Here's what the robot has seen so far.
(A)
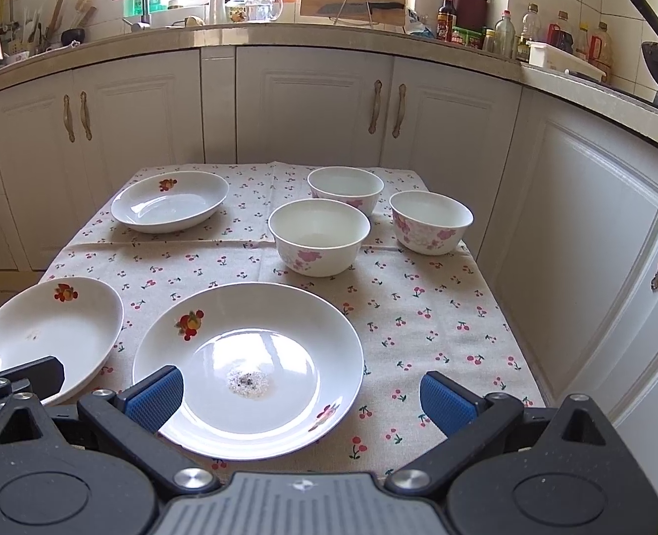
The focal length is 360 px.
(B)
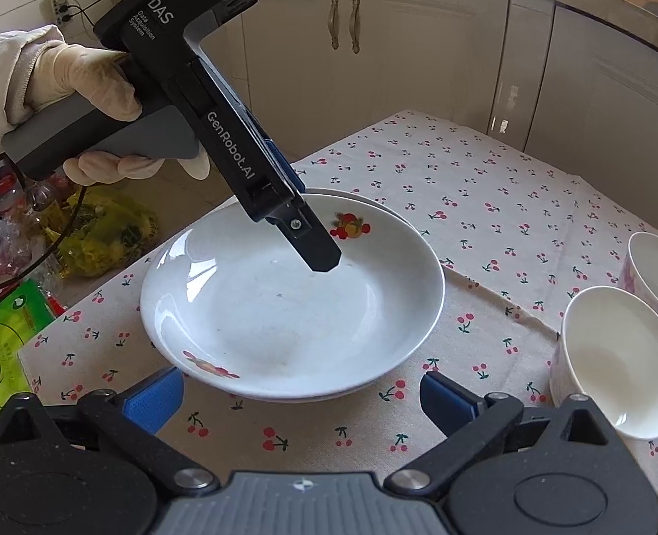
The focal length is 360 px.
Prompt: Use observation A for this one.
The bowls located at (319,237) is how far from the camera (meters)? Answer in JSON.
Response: {"result_m": 0.447}

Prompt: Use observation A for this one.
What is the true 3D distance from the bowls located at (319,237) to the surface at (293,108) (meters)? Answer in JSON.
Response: {"result_m": 0.542}

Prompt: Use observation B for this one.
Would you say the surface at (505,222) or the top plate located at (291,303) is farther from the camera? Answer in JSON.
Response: {"result": "surface at (505,222)"}

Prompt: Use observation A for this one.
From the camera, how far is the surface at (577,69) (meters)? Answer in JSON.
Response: {"result_m": 0.759}

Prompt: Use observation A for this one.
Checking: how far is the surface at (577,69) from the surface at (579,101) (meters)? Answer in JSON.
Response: {"result_m": 0.366}

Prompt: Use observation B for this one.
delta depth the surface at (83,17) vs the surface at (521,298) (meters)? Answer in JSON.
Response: {"result_m": 0.773}

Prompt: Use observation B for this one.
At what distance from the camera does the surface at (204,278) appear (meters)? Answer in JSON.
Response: {"result_m": 0.243}

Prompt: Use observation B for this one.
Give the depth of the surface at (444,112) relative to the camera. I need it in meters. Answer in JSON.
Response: {"result_m": 0.725}

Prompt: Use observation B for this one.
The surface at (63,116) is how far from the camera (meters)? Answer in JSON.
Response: {"result_m": 0.157}

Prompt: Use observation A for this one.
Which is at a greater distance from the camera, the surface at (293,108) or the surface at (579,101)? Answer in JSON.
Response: {"result": "surface at (293,108)"}

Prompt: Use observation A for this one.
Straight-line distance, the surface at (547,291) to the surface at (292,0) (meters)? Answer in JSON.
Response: {"result_m": 1.204}

